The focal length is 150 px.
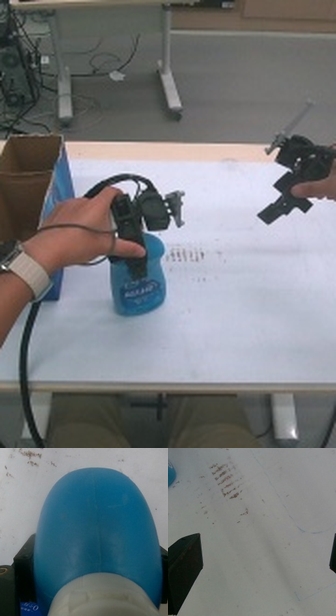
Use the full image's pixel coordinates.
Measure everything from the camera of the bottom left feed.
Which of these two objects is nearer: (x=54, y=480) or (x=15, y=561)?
(x=15, y=561)

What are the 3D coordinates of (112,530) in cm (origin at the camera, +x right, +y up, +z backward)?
(1.3, 0.1, -7.1)

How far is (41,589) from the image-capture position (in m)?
0.070

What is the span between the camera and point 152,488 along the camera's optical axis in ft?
0.681

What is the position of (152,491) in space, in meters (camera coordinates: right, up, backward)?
(0.091, 0.055, -0.209)

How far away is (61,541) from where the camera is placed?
2.76 inches

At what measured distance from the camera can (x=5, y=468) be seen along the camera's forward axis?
0.197 meters

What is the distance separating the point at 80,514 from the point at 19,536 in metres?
0.175

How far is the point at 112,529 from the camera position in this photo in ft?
0.234

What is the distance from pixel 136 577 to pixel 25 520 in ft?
0.609

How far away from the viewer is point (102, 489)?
0.262 feet

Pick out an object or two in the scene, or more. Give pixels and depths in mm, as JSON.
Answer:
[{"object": "bottle", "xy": [95, 524], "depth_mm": 71}]

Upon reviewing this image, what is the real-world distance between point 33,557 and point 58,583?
0.071 ft

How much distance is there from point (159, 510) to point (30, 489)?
18.0 cm

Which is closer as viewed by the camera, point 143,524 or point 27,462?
point 143,524

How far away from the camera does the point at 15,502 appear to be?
20.8cm

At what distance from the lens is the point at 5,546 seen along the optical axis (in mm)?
223
